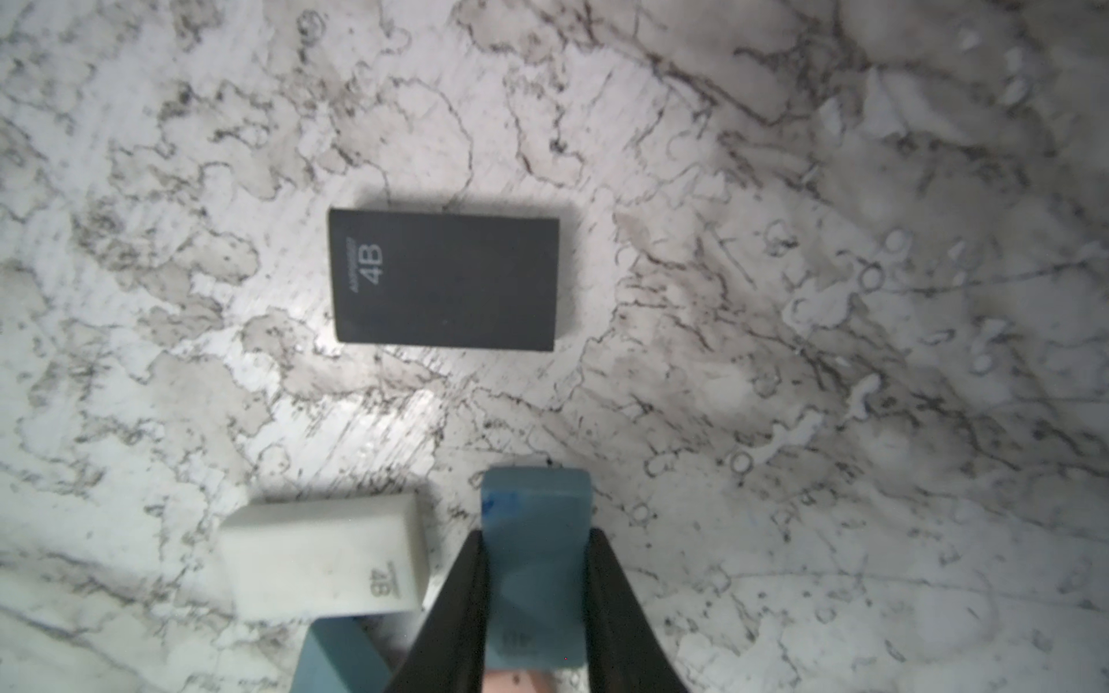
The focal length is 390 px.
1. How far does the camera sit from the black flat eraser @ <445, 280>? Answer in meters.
0.080 m
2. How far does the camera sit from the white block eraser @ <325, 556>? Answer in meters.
0.094 m
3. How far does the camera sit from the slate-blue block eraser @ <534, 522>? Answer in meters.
0.085 m
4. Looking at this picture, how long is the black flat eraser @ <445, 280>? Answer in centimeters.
4.6 cm
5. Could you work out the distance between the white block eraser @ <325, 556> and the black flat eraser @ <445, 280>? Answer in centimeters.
7.0 cm
